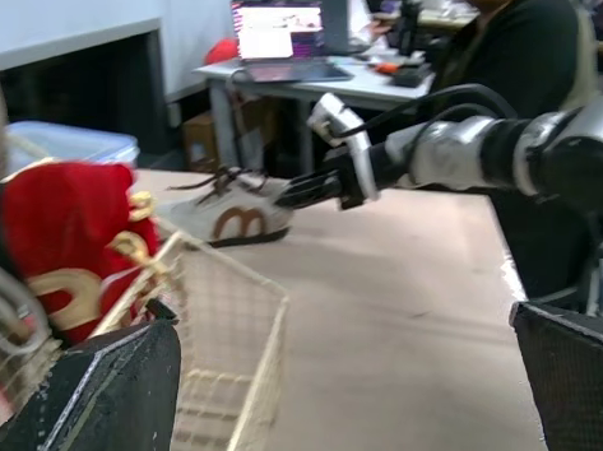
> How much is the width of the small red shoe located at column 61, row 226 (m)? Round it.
0.07 metres
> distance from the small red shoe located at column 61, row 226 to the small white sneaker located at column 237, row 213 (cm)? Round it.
33 centimetres
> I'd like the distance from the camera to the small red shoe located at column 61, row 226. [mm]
221 millimetres
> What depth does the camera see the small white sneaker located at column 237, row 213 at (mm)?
548 millimetres
